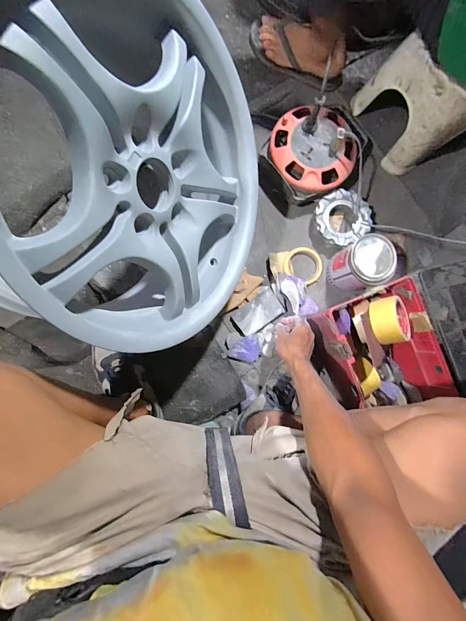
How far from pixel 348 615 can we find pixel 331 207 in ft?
2.25

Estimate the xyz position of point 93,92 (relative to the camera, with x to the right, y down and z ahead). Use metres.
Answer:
(-0.149, -0.233, 0.314)

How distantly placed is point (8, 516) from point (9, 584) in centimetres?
12.6

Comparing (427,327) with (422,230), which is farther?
(422,230)

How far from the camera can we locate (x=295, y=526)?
1.168ft

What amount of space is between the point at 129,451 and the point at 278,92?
0.87 meters

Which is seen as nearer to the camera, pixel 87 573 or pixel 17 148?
pixel 87 573

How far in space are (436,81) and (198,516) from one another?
0.83 m

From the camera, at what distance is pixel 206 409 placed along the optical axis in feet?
2.23

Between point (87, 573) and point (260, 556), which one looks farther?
point (87, 573)

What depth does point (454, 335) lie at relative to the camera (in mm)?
582

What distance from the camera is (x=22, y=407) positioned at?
0.32 metres

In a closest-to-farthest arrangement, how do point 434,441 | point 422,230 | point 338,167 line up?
1. point 434,441
2. point 338,167
3. point 422,230

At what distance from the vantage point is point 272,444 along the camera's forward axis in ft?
1.56

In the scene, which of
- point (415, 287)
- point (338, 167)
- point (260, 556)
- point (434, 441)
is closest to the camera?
point (260, 556)

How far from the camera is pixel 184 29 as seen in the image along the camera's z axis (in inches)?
15.57

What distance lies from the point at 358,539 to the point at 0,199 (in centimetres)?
86.0

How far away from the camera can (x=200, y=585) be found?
8.41 inches

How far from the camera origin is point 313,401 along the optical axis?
0.46 metres

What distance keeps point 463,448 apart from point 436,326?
299mm

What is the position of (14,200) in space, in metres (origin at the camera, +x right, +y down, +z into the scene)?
(-0.490, -0.247, 0.660)

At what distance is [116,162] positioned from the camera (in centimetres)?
36.0

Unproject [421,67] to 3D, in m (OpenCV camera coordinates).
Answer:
(0.368, -0.475, 0.575)
